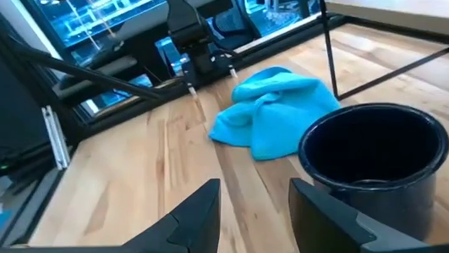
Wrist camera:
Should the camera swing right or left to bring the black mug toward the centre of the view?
Right.

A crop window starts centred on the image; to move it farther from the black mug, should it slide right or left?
Left.

